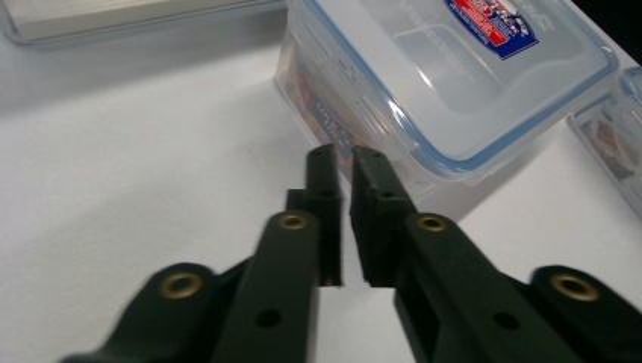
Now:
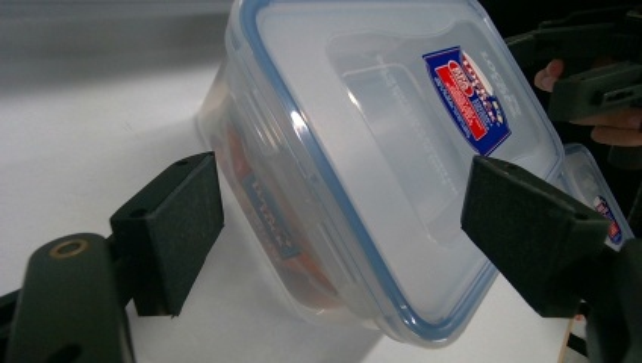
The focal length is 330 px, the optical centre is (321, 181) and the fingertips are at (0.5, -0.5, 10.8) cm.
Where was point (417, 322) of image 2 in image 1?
[441, 158]
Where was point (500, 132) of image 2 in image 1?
[524, 41]
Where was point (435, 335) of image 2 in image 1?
[460, 166]
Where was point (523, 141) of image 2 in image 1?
[555, 49]
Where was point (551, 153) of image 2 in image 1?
[600, 60]
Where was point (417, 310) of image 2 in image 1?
[442, 156]
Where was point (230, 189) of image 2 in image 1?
[303, 120]
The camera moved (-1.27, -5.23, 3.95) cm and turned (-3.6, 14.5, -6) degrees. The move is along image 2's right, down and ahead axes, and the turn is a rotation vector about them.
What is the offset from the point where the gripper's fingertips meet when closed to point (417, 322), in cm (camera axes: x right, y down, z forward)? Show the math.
Same point in image 1: (441, 158)
Lens distortion: small
With the camera's turn undone = (441, 158) rotated by (3.6, -14.5, 6) degrees = (356, 147)
Shift in y = 147 − 322 = -175 px
Pixels from centre = 147 − 181 = -34 px
Depth = (focal length × move down − pixels from centre × move ahead) ÷ shift = (330 × (-5.23) − (-34) × 3.95) ÷ (-175) = (-1725.9 − (-134.3)) ÷ (-175) = -1591.6 ÷ (-175) = 9.1 cm
Right of the camera = (x − centre x) × depth ÷ focal length = (417 − 321) × 9.1 ÷ 330 = 2.6 cm
Down from the camera = (y − centre y) × depth ÷ focal length = (322 − 181) × 9.1 ÷ 330 = 3.9 cm
From the fingertips = (right, down, depth) − fingertips = (2.6, 3.9, 9.1) − (0.5, -0.5, 10.8) = (2.1, 4.4, -1.7) cm
Between the fingers? no
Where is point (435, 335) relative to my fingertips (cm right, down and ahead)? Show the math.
Same point in image 1: (460, 166)
Lens distortion: small
With the camera's turn undone = (460, 166) rotated by (3.6, -14.5, 6) degrees = (372, 156)
Shift in y = 156 − 335 = -179 px
Pixels from centre = 156 − 181 = -25 px
Depth = (focal length × move down − pixels from centre × move ahead) ÷ shift = (330 × (-5.23) − (-25) × 3.95) ÷ (-179) = (-1725.9 − (-98.75)) ÷ (-179) = -1627.15 ÷ (-179) = 9.1 cm
Right of the camera = (x − centre x) × depth ÷ focal length = (435 − 321) × 9.1 ÷ 330 = 3.1 cm
Down from the camera = (y − centre y) × depth ÷ focal length = (335 − 181) × 9.1 ÷ 330 = 4.2 cm
From the fingertips = (right, down, depth) − fingertips = (3.1, 4.2, 9.1) − (0.5, -0.5, 10.8) = (2.6, 4.7, -1.7) cm
Between the fingers? no
